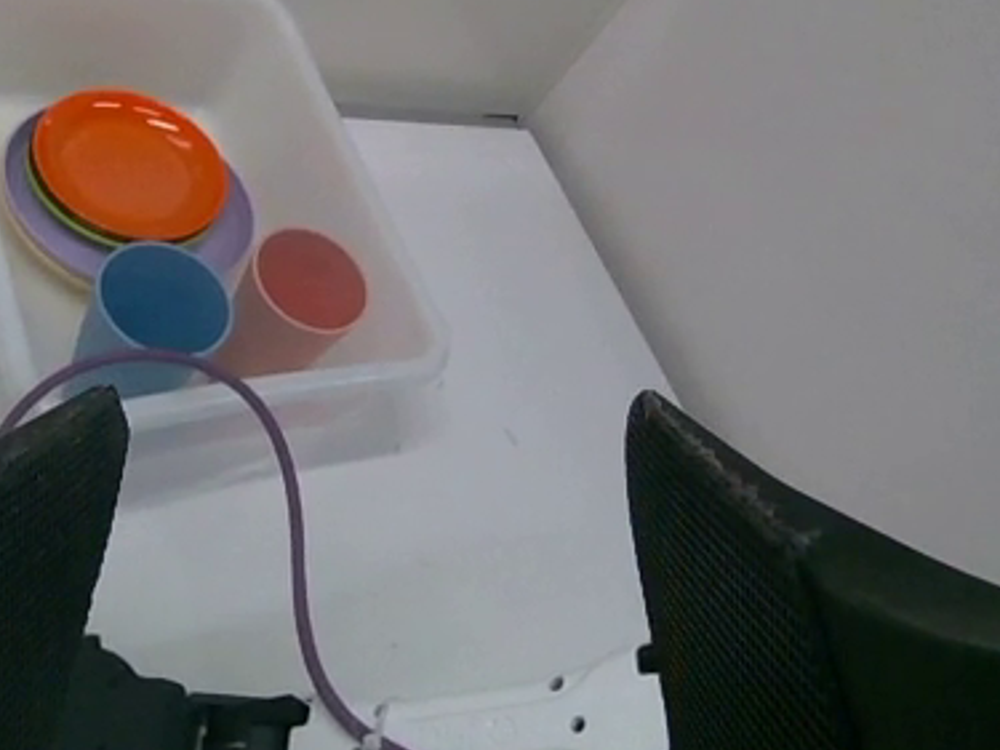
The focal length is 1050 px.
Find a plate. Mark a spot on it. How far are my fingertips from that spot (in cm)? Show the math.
Where the fingertips would meet: at (368, 404), depth ≈ 14.9 cm
Plate: at (124, 158), depth ≈ 82.4 cm
Forward = object depth - fingertip depth = 82.4 - 14.9 = 67.5 cm
Right of the fingertips ≈ -22.0 cm
Down from the fingertips ≈ -11.8 cm
Straight-line distance = √(forward² + right² + down²) = √(67.5² + (-22.0)² + (-11.8)²) = 72.0 cm
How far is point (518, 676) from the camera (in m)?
0.77
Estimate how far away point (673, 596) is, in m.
0.12
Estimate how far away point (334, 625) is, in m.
0.72
